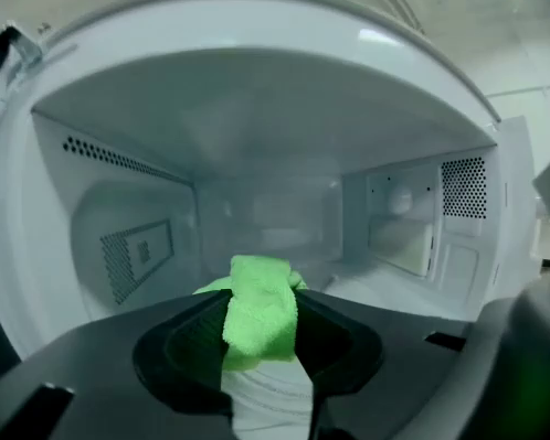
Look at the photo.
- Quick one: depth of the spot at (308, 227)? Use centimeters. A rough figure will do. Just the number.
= 33
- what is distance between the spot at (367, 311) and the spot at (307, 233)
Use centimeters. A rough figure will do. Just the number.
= 26
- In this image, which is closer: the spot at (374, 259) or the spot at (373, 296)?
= spot at (373, 296)
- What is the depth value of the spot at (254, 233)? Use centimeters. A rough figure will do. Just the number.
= 30
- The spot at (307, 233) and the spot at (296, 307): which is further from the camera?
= spot at (307, 233)
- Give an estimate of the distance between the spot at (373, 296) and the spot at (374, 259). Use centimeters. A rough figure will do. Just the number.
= 7
